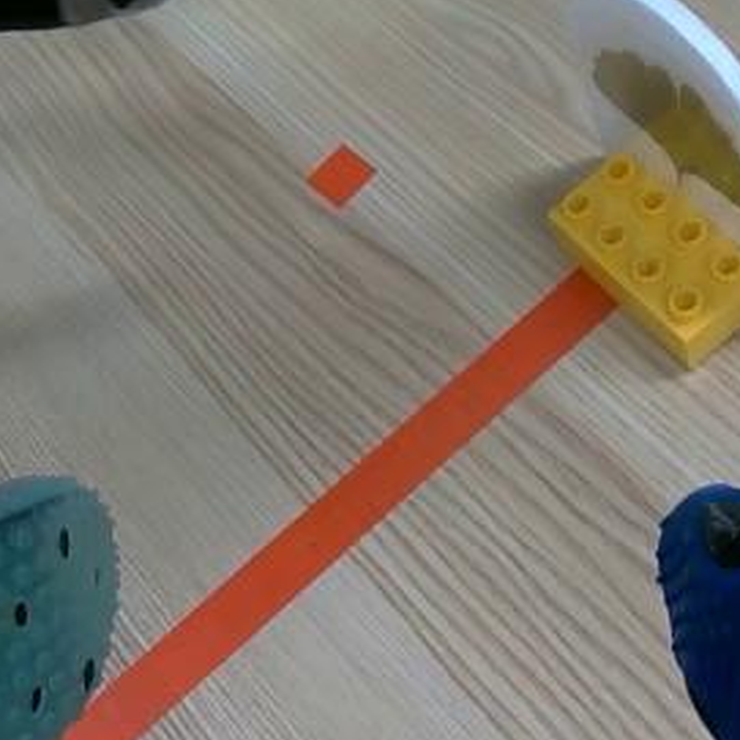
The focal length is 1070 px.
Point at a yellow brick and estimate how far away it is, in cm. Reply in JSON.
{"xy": [678, 277], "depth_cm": 31.1}
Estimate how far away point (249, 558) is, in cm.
33.4
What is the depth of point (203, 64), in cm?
41.6
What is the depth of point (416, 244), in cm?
36.3
